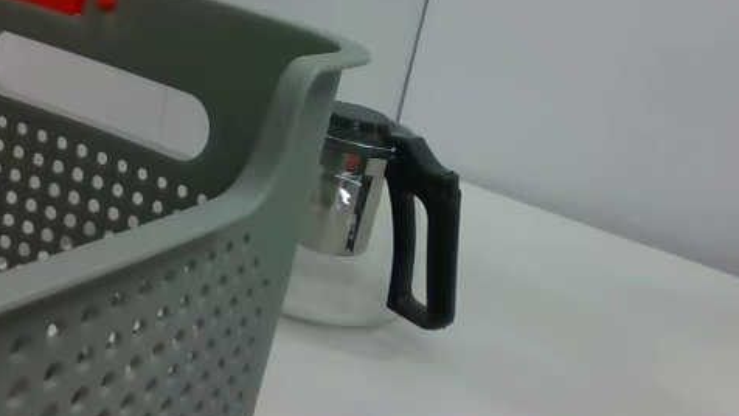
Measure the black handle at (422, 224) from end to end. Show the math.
True size: about 10.9 cm
Edge pixels: (422, 138), (424, 328)
Apparent size = sqrt((424 - 422)^2 + (328 - 138)^2) = 190 px
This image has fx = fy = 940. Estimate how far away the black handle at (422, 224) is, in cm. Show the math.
Distance = focal length * true size / apparent size = 940 * 10.9 / 190 = 53.9 cm
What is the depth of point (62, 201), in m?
0.391
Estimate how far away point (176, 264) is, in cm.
23.3
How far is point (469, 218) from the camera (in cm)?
84.9
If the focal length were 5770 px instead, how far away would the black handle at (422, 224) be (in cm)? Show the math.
Distance = focal length * true size / apparent size = 5770 * 10.9 / 190 = 331.0 cm
